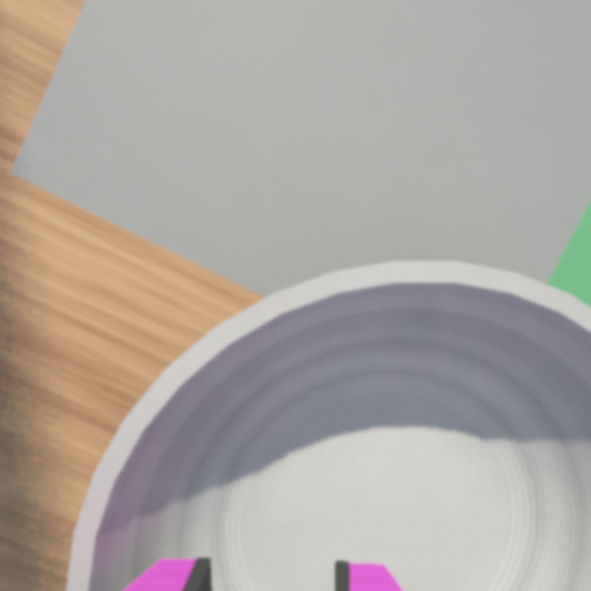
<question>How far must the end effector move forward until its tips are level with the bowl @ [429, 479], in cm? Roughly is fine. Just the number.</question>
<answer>2</answer>
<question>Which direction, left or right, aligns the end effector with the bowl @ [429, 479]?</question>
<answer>right</answer>
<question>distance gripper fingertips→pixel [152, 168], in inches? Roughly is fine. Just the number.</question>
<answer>3</answer>
